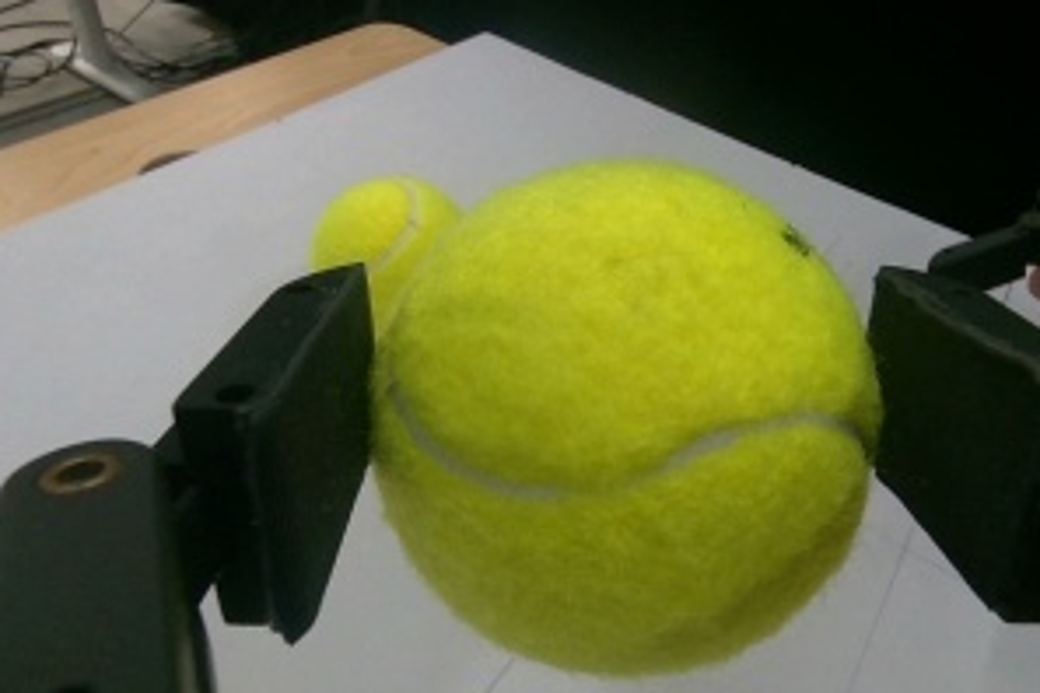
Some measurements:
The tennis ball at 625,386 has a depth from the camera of 86mm.
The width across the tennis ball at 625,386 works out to 67mm.
